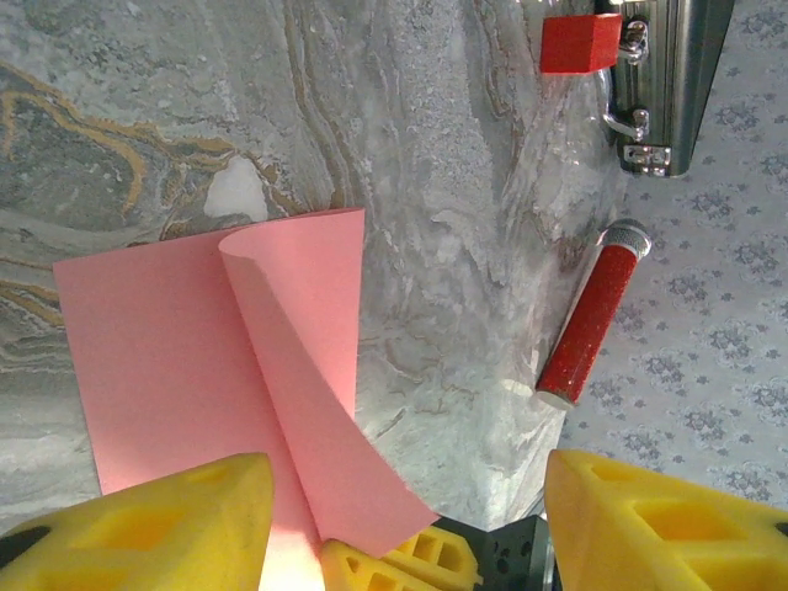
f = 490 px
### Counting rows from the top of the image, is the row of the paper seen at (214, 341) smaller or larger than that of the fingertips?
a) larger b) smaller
b

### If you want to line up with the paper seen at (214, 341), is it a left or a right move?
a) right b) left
b

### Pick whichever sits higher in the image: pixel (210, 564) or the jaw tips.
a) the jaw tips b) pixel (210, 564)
a

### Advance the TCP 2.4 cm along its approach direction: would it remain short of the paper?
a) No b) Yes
b

